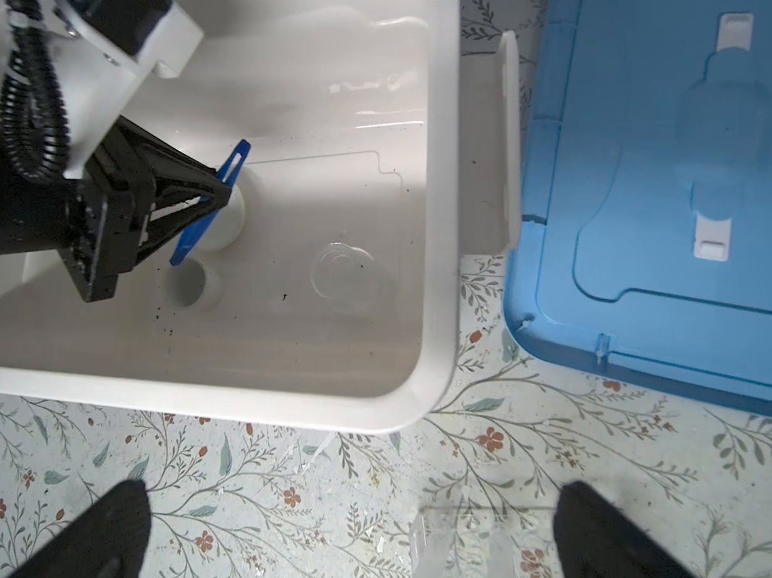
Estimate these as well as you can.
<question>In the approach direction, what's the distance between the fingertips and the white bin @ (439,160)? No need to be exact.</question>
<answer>0.11 m</answer>
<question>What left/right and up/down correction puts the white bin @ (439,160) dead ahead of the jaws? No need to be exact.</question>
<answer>right: 0.04 m / up: 0.05 m</answer>
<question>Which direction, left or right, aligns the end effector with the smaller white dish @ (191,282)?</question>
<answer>left</answer>
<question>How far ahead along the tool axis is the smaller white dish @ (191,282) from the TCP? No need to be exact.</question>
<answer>0.26 m</answer>
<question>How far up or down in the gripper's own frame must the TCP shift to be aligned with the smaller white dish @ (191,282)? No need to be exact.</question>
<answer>down: 0.09 m</answer>
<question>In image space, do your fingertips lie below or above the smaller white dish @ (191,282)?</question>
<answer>below</answer>
